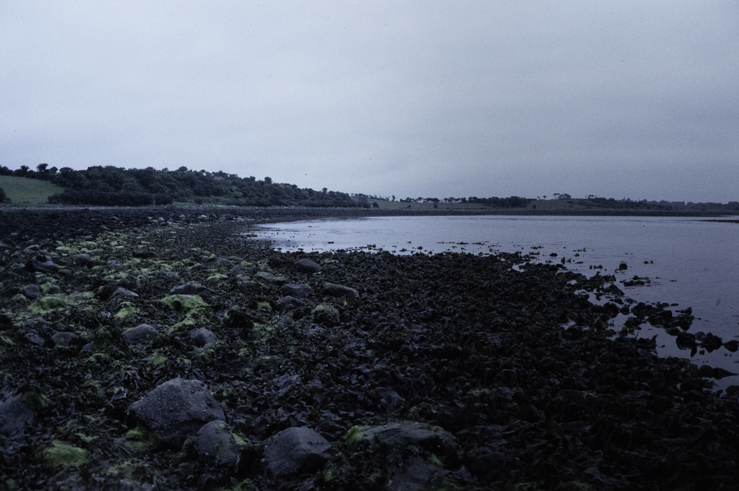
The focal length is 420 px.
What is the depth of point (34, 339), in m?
6.129
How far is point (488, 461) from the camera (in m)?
3.619
